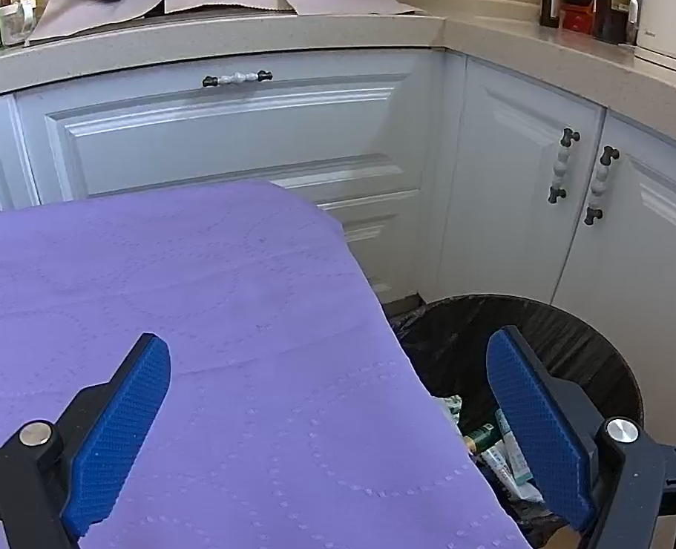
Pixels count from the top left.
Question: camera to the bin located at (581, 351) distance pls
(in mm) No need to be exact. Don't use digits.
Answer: four hundred twenty-four millimetres

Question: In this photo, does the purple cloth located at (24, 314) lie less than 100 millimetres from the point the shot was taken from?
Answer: no

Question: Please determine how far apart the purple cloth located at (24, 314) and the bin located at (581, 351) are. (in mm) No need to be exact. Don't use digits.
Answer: five hundred twenty-eight millimetres

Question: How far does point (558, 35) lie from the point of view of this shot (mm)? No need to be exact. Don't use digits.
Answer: six hundred eighty-two millimetres

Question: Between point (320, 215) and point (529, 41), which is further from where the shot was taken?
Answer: point (529, 41)

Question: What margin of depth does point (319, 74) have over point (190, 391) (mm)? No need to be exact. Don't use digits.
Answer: four hundred sixty-three millimetres

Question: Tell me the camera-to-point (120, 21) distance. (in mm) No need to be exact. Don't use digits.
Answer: six hundred six millimetres

